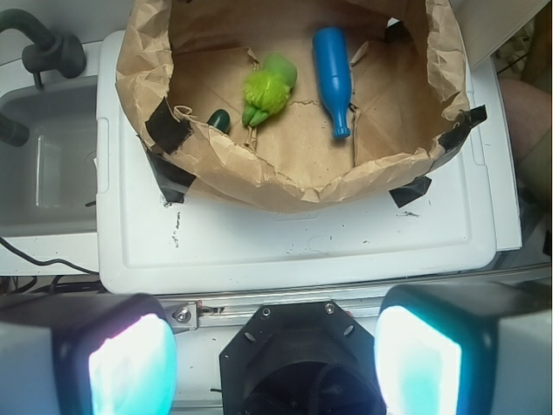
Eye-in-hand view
1. The bottle — depth?
A) 17 centimetres
B) 44 centimetres
C) 27 centimetres
C
2. how long the bottle in real life
A) 22 centimetres
B) 11 centimetres
C) 42 centimetres
D) 6 centimetres
B
3. Where along the depth axis is the grey basin, counting from the camera?
A) 81 centimetres
B) 38 centimetres
B
4. Find the true width of the bottle.
A) 3 centimetres
B) 11 centimetres
C) 6 centimetres
D) 2 centimetres
A
